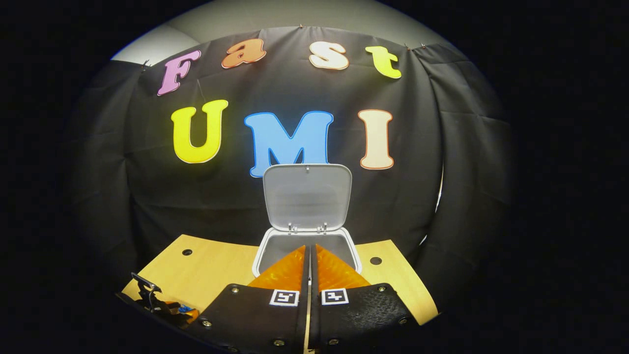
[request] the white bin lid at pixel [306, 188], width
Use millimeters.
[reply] 197
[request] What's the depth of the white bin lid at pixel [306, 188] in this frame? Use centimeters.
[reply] 34.6
